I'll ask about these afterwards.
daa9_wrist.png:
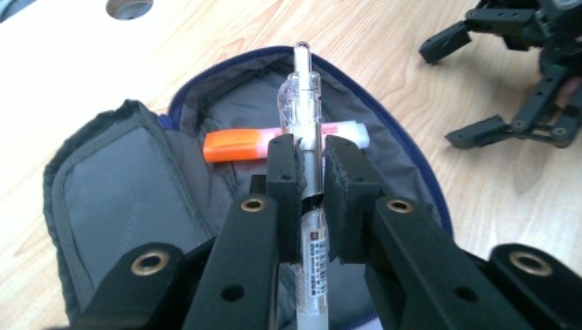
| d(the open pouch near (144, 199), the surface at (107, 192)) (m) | 0.03 |
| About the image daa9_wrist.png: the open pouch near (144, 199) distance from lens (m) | 0.19 |
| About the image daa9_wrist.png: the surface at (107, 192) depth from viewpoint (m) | 0.20 |
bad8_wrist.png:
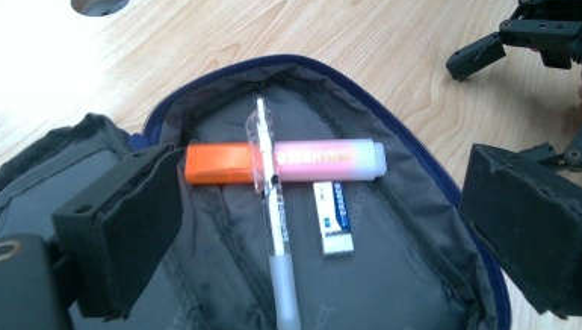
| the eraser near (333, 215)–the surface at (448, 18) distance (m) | 0.24 |
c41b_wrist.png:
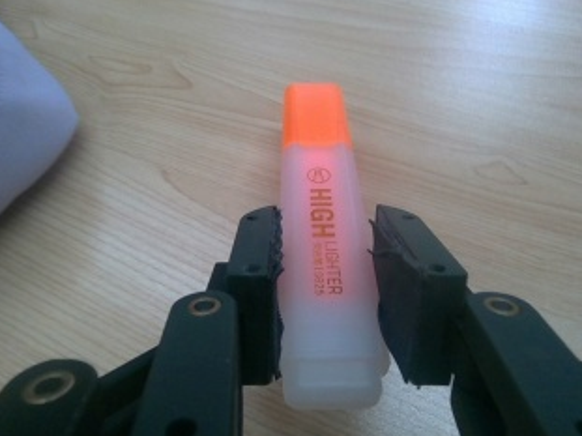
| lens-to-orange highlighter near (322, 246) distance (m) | 0.09 |
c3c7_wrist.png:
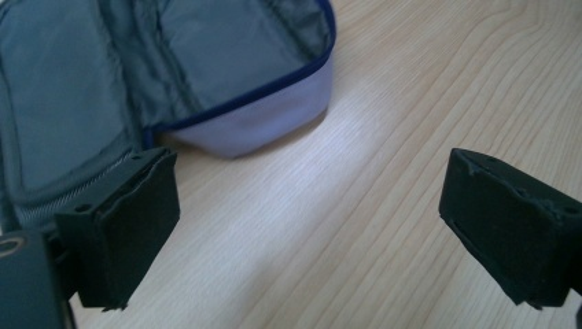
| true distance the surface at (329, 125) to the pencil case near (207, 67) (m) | 0.09 |
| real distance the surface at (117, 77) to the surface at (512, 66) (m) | 0.29 |
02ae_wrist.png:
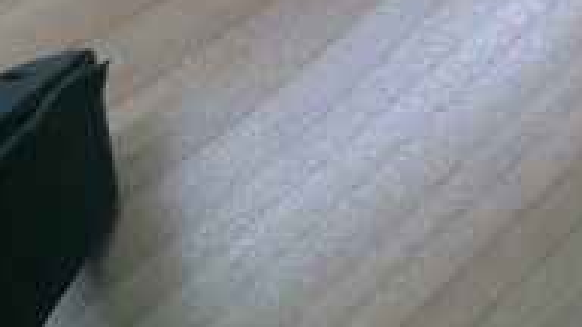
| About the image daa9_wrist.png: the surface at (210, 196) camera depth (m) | 0.21 |
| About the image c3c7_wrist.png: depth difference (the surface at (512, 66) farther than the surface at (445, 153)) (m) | 0.03 |
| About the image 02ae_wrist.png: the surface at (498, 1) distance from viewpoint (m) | 0.10 |
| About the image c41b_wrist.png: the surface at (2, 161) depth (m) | 0.14 |
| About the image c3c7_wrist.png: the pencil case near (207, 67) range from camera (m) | 0.20 |
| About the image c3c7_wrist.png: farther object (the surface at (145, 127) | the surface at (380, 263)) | surface at (145, 127) |
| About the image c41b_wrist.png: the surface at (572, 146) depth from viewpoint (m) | 0.18 |
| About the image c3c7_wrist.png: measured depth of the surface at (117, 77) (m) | 0.20 |
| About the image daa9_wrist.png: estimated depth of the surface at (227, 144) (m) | 0.22 |
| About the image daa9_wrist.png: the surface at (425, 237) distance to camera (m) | 0.06 |
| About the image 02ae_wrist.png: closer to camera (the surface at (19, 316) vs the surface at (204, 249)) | surface at (19, 316) |
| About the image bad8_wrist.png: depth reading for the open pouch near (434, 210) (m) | 0.19 |
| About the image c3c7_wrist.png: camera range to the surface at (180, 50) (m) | 0.21 |
